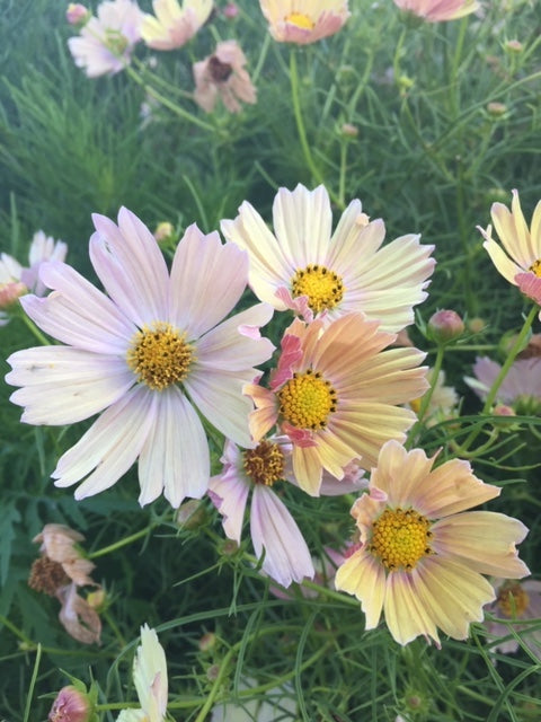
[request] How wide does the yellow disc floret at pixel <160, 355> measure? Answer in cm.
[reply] 1.7 cm
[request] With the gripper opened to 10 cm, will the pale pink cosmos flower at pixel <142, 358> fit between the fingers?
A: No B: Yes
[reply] B
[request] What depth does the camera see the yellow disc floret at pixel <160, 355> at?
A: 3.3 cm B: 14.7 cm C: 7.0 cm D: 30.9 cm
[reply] D
